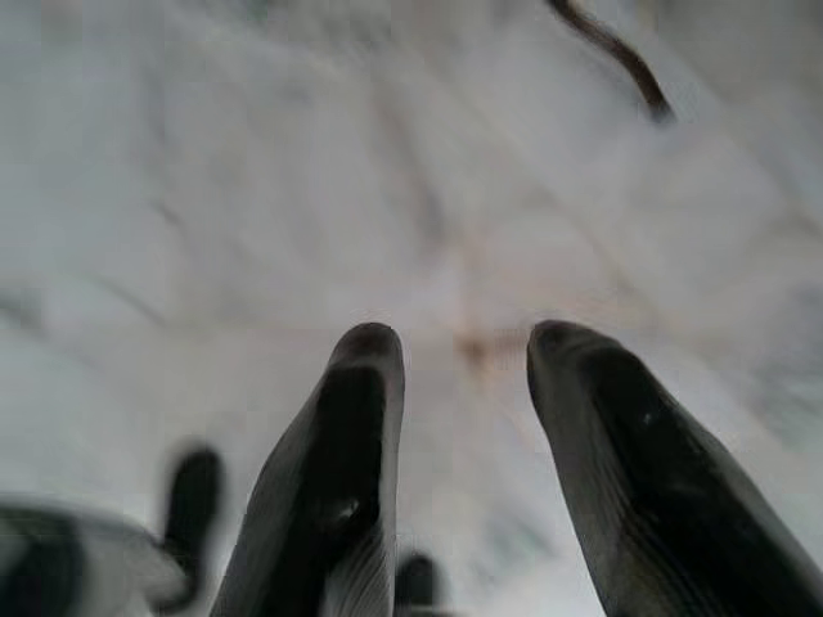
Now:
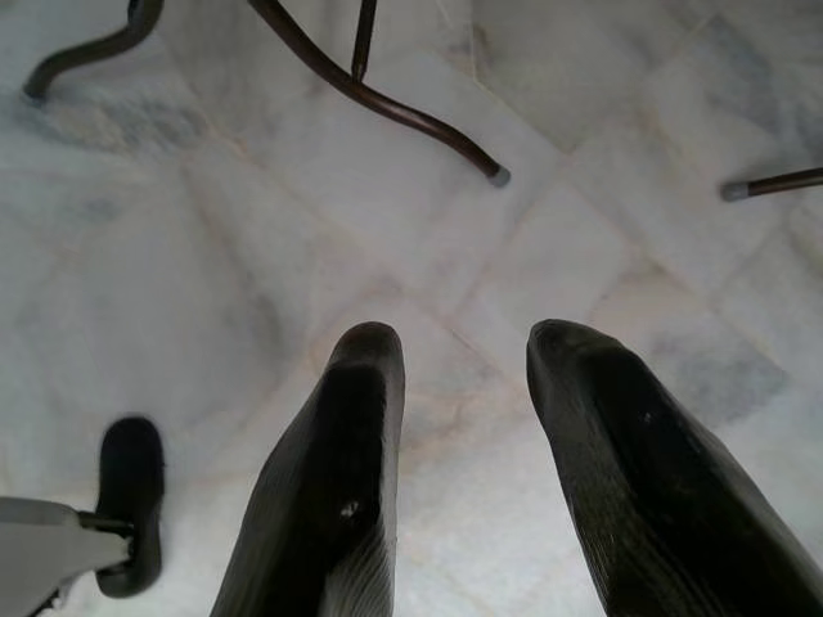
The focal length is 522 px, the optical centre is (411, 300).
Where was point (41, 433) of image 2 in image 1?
[225, 268]
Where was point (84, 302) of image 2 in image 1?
[274, 168]
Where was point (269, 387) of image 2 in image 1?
[420, 264]
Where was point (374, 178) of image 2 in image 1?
[539, 101]
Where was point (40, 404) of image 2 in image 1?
[227, 244]
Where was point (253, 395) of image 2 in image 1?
[405, 268]
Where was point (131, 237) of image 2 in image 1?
[321, 120]
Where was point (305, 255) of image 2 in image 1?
[468, 157]
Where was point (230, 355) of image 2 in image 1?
[390, 231]
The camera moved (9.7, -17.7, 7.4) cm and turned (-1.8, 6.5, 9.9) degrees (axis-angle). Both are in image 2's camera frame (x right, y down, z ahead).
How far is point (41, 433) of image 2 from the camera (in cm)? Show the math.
Match in image 1: (225, 268)
Lens distortion: small
Corrected for the turn = (225, 268) rotated by (1.8, -6.5, -9.9) degrees = (151, 289)
Disparity in y = 289 − 433 = -144 px
Pixels from centre = 289 − 300 = -11 px
Depth = (focal length × move down − pixels from centre × move ahead) / disparity = (522 × (-17.7) − (-11) × 7.4) / (-144) = (-9239.4 − (-81.4)) / (-144) = -9158 / (-144) = 63.6 cm
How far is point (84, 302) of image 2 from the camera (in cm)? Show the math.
Match in image 1: (274, 168)
Lens distortion: small
Corrected for the turn = (274, 168) rotated by (1.8, -6.5, -9.9) degrees = (184, 177)
Disparity in y = 177 − 302 = -125 px
Pixels from centre = 177 − 300 = -123 px
Depth = (focal length × move down − pixels from centre × move ahead) / disparity = (522 × (-17.7) − (-123) × 7.4) / (-125) = (-9239.4 − (-910.2)) / (-125) = -8329.2 / (-125) = 66.6 cm
